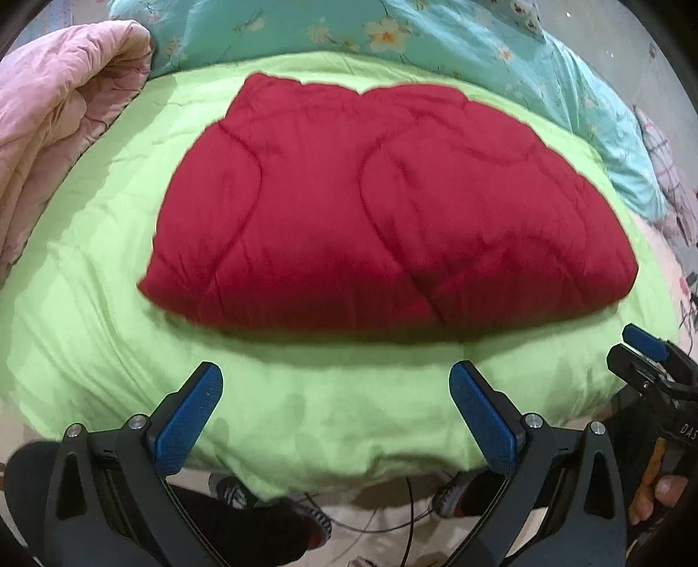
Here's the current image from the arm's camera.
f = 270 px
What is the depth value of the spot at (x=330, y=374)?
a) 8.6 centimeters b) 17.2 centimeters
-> b
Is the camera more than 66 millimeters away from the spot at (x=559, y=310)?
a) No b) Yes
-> b
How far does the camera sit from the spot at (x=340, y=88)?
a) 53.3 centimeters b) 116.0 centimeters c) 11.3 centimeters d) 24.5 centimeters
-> d
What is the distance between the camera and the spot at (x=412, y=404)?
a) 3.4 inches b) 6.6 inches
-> b
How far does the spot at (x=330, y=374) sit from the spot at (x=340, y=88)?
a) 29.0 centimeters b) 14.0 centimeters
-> a
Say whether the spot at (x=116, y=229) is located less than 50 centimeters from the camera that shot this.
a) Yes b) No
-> a
